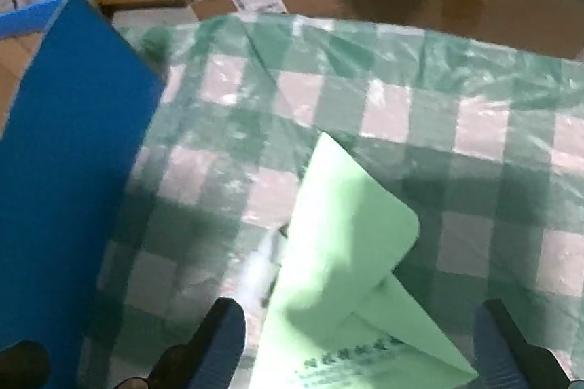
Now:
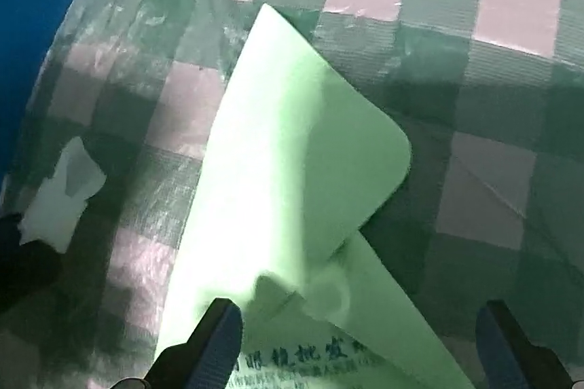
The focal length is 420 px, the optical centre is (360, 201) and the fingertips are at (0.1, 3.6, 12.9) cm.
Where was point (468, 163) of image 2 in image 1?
[453, 229]
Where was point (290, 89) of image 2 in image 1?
[343, 188]
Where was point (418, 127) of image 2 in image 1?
[422, 209]
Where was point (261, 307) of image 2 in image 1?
[331, 323]
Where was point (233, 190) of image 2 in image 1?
[309, 252]
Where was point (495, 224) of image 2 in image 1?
[471, 263]
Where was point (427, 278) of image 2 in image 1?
[434, 299]
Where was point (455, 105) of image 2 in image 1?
[444, 194]
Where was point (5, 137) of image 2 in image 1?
[111, 212]
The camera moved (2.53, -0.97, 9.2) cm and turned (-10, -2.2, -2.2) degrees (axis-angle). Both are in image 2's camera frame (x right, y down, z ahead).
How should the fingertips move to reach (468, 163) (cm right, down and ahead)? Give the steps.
Same point in image 1: (453, 229)
Lens distortion: small
With the camera's turn undone = (453, 229) rotated by (10, 2.2, 2.2) degrees = (471, 159)
Disparity in y = 159 - 163 = -4 px, too small to triangulate
Depth ≈ 13.6 cm
Right of the camera = (x - centre x) × depth / focal length = (468 - 360) × 13.6 / 420 = 3.5 cm
Down from the camera = (y - centre y) × depth / focal length = (163 - 201) × 13.6 / 420 = -1.2 cm
From the fingertips = (right, down, depth) - fingertips = (3.5, -1.2, 13.6) - (0.1, 3.6, 12.9) = (3.4, -4.8, 0.7) cm
Between the fingers? no
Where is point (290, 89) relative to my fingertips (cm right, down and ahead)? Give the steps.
Same point in image 1: (343, 188)
Lens distortion: small
With the camera's turn undone = (343, 188) rotated by (10, 2.2, 2.2) degrees = (361, 113)
Disparity in x = 361 - 290 = 71 px
Pixels from centre = 361 - 360 = 1 px
Depth = (focal length × move right - pixels from centre × move ahead) / disparity = (420 × 2.53 - 1 × 9.2) / 71 = (1062.6 - 9.2) / 71 = 1053.4 / 71 = 14.8 cm
Right of the camera ≈ -2.6 cm
Down from the camera ≈ -4.1 cm
From the fingertips = (right, down, depth) - fingertips = (-2.6, -4.1, 14.8) - (0.1, 3.6, 12.9) = (-2.7, -7.7, 1.9) cm
Between the fingers? no
